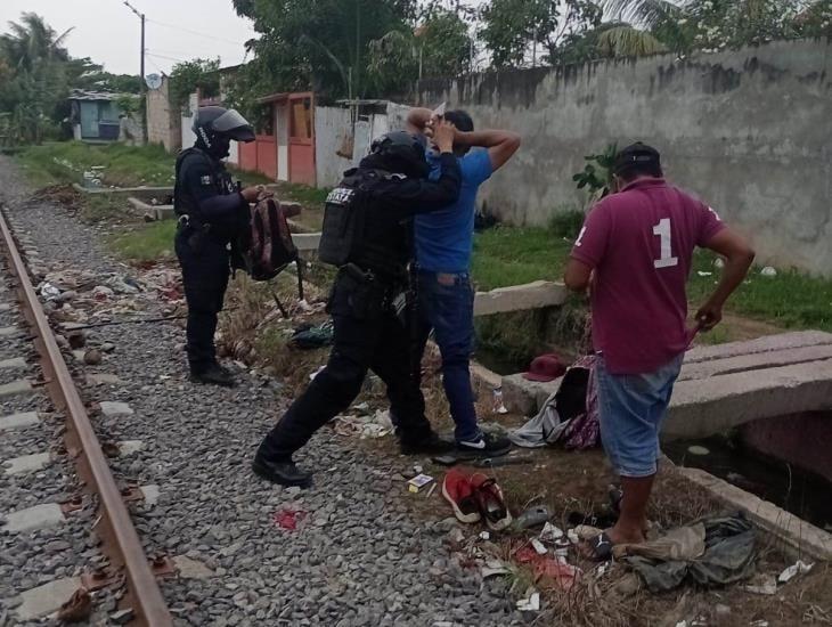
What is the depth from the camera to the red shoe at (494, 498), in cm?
396.3
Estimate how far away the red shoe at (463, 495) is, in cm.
403.1
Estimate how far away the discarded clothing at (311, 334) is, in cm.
665.6
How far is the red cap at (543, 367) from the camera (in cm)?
552.3
